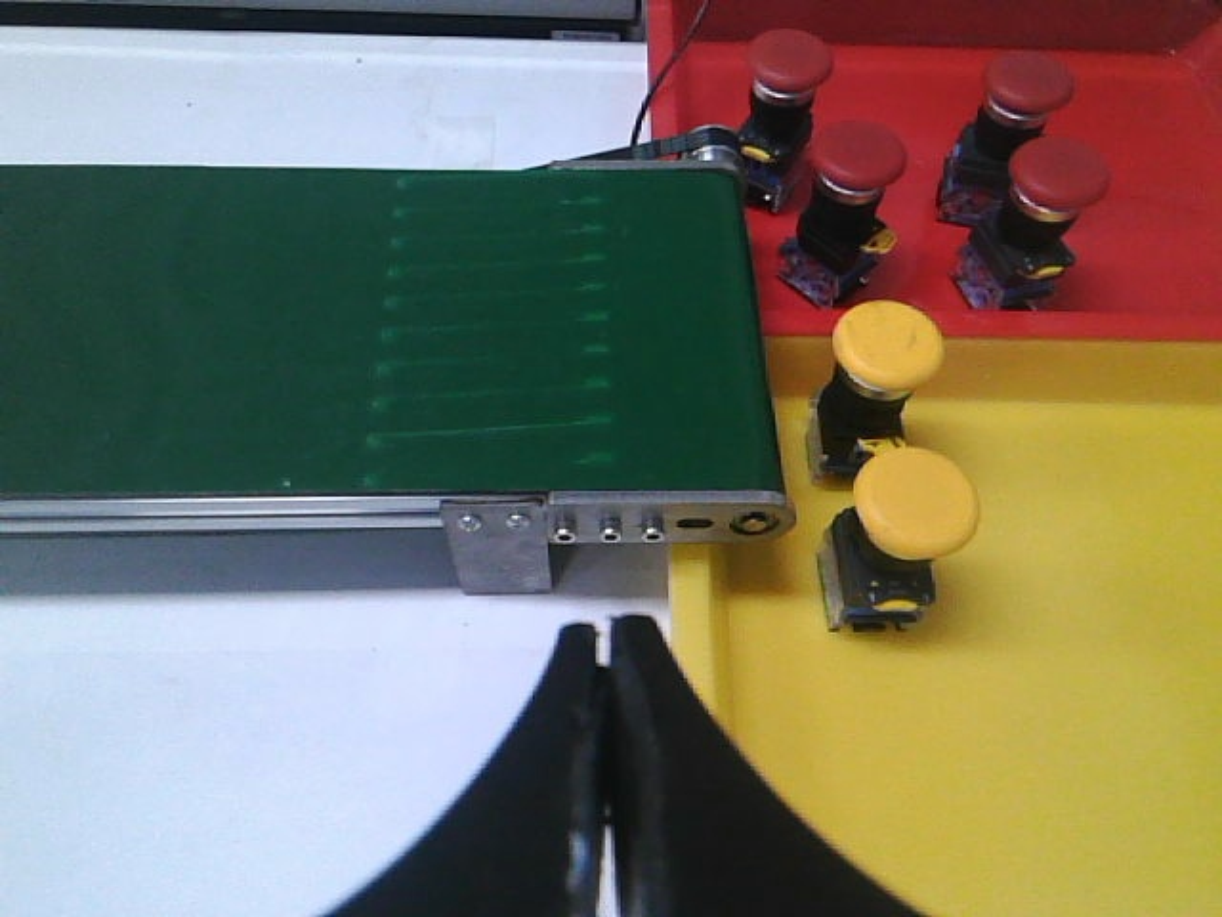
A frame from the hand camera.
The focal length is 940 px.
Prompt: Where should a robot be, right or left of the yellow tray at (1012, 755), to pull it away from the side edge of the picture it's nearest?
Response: left

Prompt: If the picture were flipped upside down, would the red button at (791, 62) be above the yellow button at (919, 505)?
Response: no

